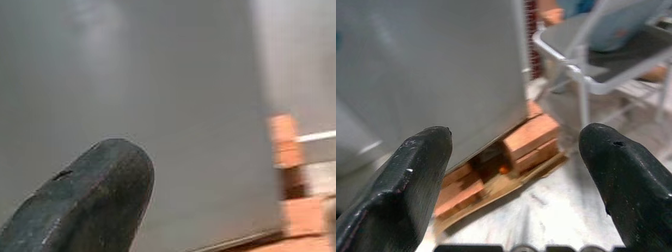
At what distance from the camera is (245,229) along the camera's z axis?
2.666 feet

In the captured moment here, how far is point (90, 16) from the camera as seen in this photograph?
1.881 ft

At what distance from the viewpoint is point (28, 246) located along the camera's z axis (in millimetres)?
67

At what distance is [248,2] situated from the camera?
22.67 inches

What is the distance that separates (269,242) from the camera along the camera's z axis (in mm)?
838

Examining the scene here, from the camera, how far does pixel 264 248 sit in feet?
2.73

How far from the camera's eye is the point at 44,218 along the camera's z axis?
7.1cm
